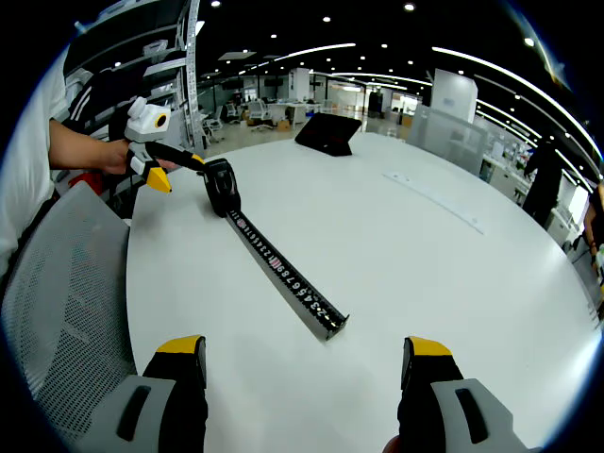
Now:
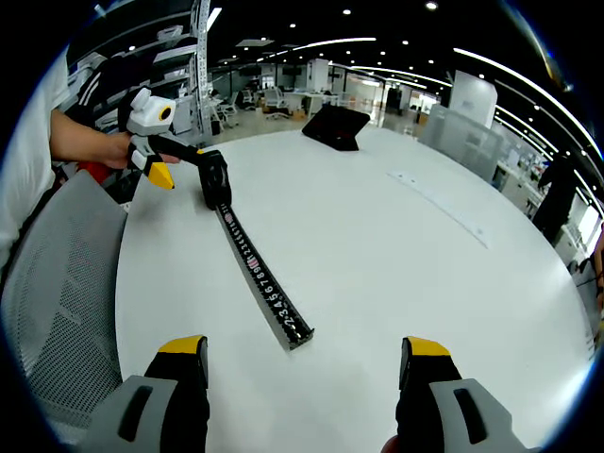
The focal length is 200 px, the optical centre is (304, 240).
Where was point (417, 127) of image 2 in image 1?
[401, 129]
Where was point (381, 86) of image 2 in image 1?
[362, 91]
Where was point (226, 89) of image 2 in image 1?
[209, 103]
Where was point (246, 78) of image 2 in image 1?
[229, 92]
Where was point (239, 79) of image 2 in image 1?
[222, 93]
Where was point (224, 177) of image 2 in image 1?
[233, 185]
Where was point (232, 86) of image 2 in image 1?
[216, 100]
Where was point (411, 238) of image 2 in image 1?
[414, 230]
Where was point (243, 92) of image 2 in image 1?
[226, 105]
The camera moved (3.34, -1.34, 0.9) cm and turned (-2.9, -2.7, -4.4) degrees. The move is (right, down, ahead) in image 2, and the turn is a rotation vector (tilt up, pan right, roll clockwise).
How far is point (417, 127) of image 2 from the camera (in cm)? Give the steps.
In image 1: (401, 129)
Lens distortion: too large to triangulate
Estimated depth ~ 374.9 cm
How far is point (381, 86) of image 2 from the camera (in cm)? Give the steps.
In image 1: (362, 91)
Lens distortion: too large to triangulate
Estimated depth ~ 416.3 cm
